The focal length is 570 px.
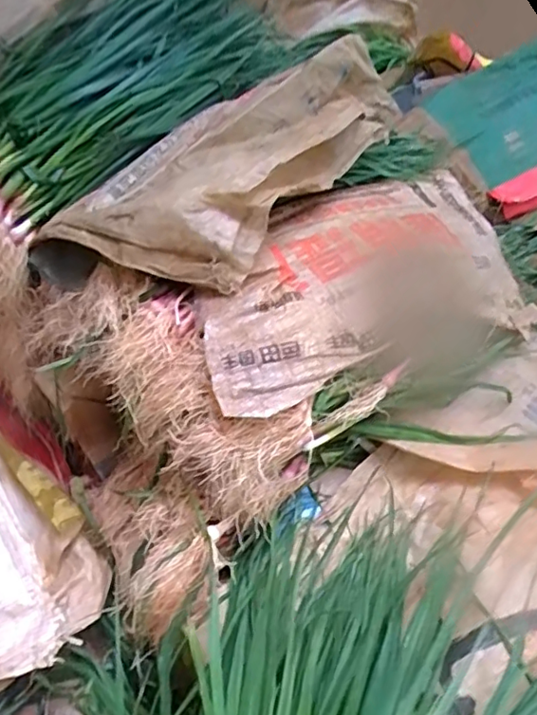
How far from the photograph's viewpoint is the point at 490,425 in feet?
2.275

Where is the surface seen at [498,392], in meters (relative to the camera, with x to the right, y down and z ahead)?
(0.288, 0.043, 0.710)

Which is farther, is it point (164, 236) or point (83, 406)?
point (83, 406)

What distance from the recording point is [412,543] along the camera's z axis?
2.002ft

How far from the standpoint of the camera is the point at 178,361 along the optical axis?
23.32 inches

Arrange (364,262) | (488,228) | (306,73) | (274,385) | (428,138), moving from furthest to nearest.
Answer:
(428,138), (488,228), (306,73), (364,262), (274,385)

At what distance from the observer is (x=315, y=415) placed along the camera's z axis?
0.576 meters

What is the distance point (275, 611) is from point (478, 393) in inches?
14.65

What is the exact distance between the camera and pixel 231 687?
17.32 inches

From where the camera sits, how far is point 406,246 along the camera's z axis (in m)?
0.699

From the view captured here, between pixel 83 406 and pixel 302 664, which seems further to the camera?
pixel 83 406

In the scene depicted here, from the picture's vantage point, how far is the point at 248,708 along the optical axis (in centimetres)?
41.8

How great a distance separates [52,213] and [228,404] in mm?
371

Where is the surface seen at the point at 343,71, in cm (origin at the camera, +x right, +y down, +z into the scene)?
(10.4, -39.6, 78.5)

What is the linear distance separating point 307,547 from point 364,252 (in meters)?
0.342

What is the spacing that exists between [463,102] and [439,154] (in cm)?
17.9

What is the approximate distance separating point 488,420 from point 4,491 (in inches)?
25.74

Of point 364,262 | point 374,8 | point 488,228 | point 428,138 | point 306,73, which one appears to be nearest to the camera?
point 364,262

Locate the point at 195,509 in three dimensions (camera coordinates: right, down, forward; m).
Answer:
(-0.078, 0.164, 0.611)

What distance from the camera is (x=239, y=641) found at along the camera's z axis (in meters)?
0.484

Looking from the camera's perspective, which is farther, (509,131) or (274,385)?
(509,131)

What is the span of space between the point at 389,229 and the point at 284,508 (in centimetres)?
36.4

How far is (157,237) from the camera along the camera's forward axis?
594 mm
